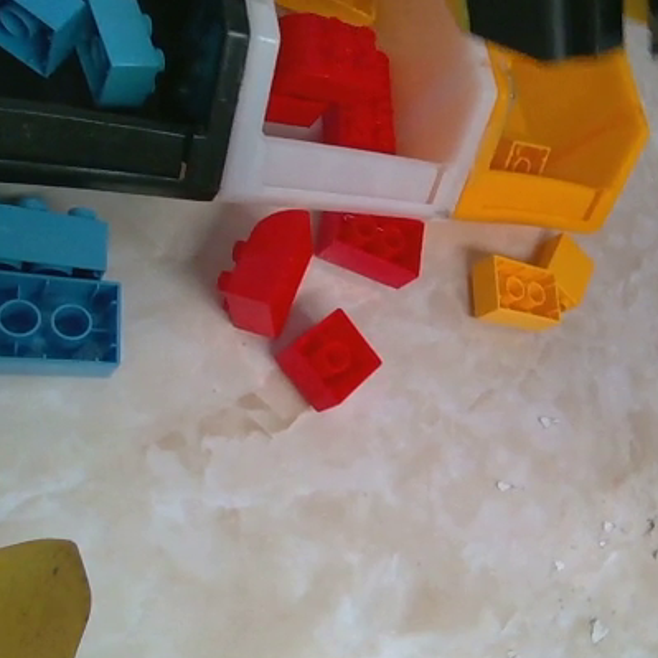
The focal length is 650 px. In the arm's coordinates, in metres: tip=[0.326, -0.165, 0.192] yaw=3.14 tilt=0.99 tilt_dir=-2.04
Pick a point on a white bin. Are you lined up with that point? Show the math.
White bin: pixel (325, 188)
Going straight down, the gripper lands at: (124, 592)
Offset right in the picture ≈ 0.049 m
Offset up in the picture ≈ 0.166 m
Picture right, in the arm's axes = (cos(yaw), sin(yaw)) = (cos(3.14), sin(3.14)) = (-1.000, 0.002)
Picture up, in the arm's axes = (-sin(yaw), cos(yaw)) = (-0.002, -1.000)
Move = offset right × picture right + offset up × picture up = 0.049 × (-1.000, 0.002) + 0.166 × (-0.002, -1.000) = (-0.049, -0.166) m
Goal = tip + move = (0.326, -0.165) + (-0.049, -0.166) = (0.277, -0.331) m
Distance to move = √((-0.049)² + (-0.166)²) = 0.173 m
Lined up (within 0.02 m)? 0.173 ≥ 0.02, so no
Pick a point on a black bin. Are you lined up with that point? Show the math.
Black bin: pixel (53, 147)
Going straight down, the gripper lands at: (124, 592)
Offset right in the picture ≈ -0.056 m
Offset up in the picture ≈ 0.141 m
Picture right, in the arm's axes = (cos(yaw), sin(yaw)) = (cos(3.14), sin(3.14)) = (-1.000, 0.002)
Picture up, in the arm's axes = (-sin(yaw), cos(yaw)) = (-0.002, -1.000)
Move = offset right × picture right + offset up × picture up = -0.056 × (-1.000, 0.002) + 0.141 × (-0.002, -1.000) = (0.056, -0.141) m
Goal = tip + move = (0.326, -0.165) + (0.056, -0.141) = (0.382, -0.306) m
Distance to move = √(0.056² + (-0.141)²) = 0.152 m
Lined up (within 0.02 m)? 0.152 ≥ 0.02, so no
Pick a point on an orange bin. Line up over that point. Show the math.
Orange bin: pixel (548, 188)
Going straight down, the gripper lands at: (124, 592)
Offset right in the picture ≈ 0.180 m
Offset up in the picture ≈ 0.212 m
Picture right, in the arm's axes = (cos(yaw), sin(yaw)) = (cos(3.14), sin(3.14)) = (-1.000, 0.002)
Picture up, in the arm's axes = (-sin(yaw), cos(yaw)) = (-0.002, -1.000)
Move = offset right × picture right + offset up × picture up = 0.180 × (-1.000, 0.002) + 0.212 × (-0.002, -1.000) = (-0.180, -0.212) m
Goal = tip + move = (0.326, -0.165) + (-0.180, -0.212) = (0.146, -0.377) m
Distance to move = √((-0.180)² + (-0.212)²) = 0.278 m
Lined up before the move (within 0.02 m)? 0.278 ≥ 0.02, so no
